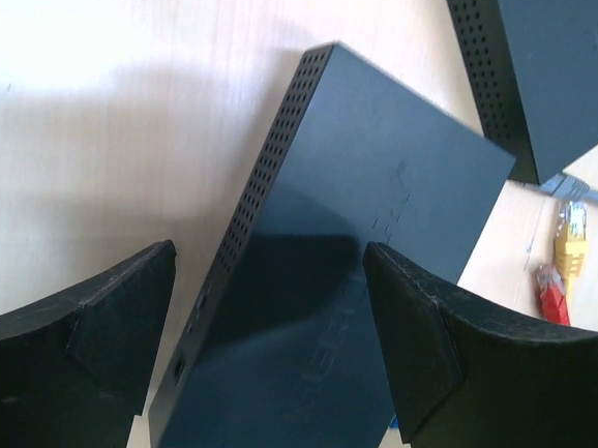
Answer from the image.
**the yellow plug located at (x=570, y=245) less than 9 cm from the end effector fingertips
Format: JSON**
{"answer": false}

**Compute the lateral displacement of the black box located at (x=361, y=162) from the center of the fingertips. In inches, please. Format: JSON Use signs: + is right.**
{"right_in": 1.3}

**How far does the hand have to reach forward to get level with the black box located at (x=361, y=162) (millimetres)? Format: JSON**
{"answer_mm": 21}

